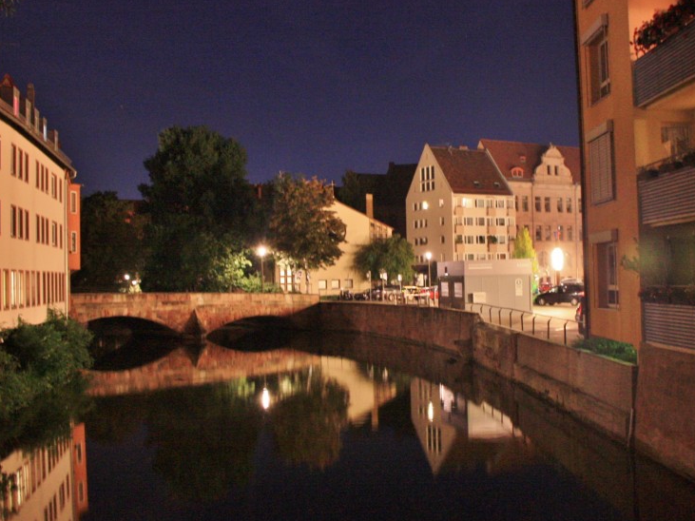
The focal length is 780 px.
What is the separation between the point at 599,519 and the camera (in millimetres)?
12993

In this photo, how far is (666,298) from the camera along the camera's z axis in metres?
13.1

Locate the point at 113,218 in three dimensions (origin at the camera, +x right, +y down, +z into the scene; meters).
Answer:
(-17.07, -3.10, 58.21)

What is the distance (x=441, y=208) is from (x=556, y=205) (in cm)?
1100

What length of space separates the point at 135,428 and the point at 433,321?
1827 centimetres

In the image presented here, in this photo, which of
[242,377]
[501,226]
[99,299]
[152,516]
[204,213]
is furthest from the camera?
[501,226]

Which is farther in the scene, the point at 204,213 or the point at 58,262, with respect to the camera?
the point at 204,213

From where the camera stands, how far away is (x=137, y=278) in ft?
227

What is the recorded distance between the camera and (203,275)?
172 feet

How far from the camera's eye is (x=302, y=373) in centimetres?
3417

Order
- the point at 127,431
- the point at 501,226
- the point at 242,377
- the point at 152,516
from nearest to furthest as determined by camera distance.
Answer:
1. the point at 152,516
2. the point at 127,431
3. the point at 242,377
4. the point at 501,226

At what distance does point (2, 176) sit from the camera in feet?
85.0

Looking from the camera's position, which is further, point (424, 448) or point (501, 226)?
point (501, 226)

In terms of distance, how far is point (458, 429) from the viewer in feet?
70.4

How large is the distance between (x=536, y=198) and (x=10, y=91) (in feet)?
162

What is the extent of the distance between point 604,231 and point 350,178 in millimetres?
62845

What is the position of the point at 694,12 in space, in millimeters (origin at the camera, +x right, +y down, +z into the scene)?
(5965, -4260, 13178)

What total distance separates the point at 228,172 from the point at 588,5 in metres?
39.8

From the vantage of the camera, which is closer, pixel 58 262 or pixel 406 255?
pixel 58 262

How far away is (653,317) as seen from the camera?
536 inches

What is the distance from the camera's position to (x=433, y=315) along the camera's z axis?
38.1 m

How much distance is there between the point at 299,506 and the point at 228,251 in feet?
130

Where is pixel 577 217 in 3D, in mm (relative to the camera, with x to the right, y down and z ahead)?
(20337, -3822, 68369)
